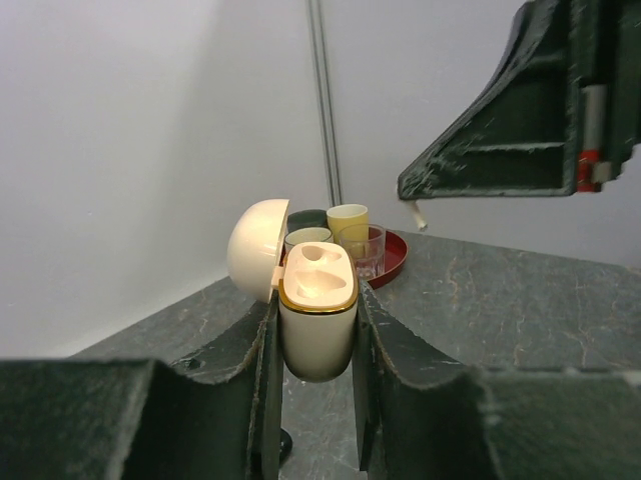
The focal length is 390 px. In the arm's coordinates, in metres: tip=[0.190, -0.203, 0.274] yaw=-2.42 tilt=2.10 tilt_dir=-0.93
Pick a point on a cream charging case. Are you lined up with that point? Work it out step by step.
Cream charging case: pixel (316, 284)
Spot straight below the gripper: below the image
Error right in the image ≈ 0.001 m
Error up in the image ≈ -0.025 m, ignoring height (the point only appears above the landing spot because of the viewpoint)
Image right, in the arm's axes = (cos(yaw), sin(yaw)) = (cos(-2.42), sin(-2.42)) = (-0.751, -0.661)
Image up, in the arm's axes = (-sin(yaw), cos(yaw)) = (0.661, -0.751)
Move = error right * image right + error up * image up = 0.001 * (-0.751, -0.661) + (-0.025) * (0.661, -0.751) = (-0.017, 0.018) m
New position = tip + move = (0.190, -0.203) + (-0.017, 0.018) = (0.173, -0.185) m
Length of the move = sqrt((-0.017)^2 + 0.018^2) = 0.025 m
Lined up (within 0.02 m)? 0.025 >= 0.02, so no
